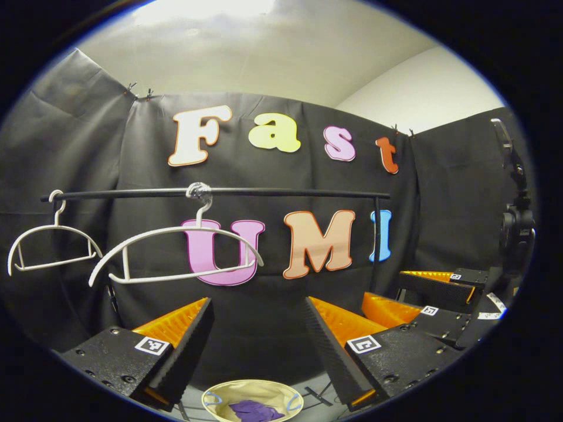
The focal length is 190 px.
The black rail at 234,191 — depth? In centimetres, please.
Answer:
32.8 cm, roughly.
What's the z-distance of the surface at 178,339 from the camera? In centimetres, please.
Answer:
Somewhere near 7.3 cm.
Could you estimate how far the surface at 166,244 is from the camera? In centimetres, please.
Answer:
I'd say 57.1 cm.
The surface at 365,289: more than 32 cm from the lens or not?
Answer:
Yes.
